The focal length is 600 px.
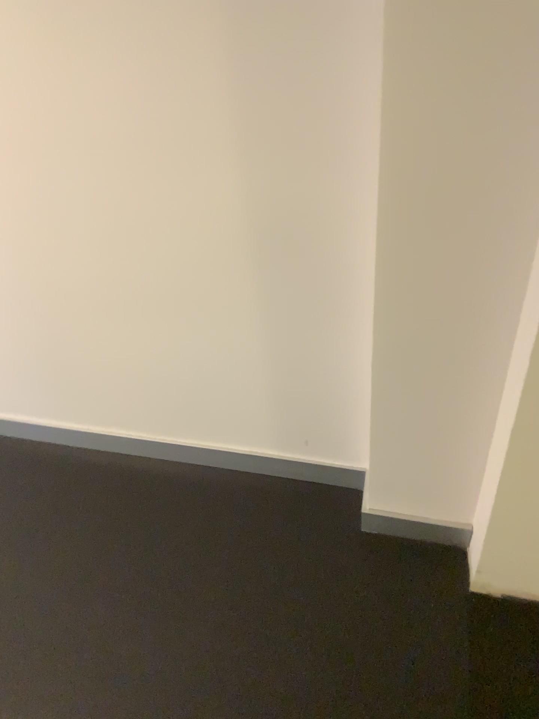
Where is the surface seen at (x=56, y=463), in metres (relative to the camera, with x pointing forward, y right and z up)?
(1.79, -0.64, -0.32)

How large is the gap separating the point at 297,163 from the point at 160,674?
3.62ft

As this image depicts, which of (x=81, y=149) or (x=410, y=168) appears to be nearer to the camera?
(x=410, y=168)

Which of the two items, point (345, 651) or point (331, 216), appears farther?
point (345, 651)

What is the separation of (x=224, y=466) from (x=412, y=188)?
1.03m

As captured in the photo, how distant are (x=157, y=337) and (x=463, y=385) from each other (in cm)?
73

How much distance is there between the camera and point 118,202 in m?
1.24

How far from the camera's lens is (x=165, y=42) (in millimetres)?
1005

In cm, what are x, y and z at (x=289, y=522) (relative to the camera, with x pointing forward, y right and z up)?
(157, 5, -43)

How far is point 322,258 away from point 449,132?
391 mm

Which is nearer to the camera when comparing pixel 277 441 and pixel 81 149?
pixel 81 149

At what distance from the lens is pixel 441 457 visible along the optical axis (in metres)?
1.31

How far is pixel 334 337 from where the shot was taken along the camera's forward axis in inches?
52.1

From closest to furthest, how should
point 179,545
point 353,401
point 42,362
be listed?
1. point 353,401
2. point 179,545
3. point 42,362

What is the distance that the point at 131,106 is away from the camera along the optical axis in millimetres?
1093

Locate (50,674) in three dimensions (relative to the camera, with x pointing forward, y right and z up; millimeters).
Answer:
(1319, -487, -701)

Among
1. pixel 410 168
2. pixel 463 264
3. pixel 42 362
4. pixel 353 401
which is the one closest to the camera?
pixel 410 168

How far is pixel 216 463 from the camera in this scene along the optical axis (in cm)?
171

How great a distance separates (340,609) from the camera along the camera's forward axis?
1374 millimetres

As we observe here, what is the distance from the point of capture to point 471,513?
1391mm

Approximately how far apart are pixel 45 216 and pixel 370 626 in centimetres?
117

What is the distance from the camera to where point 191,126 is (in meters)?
1.09

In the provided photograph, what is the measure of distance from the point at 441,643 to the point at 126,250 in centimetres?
110
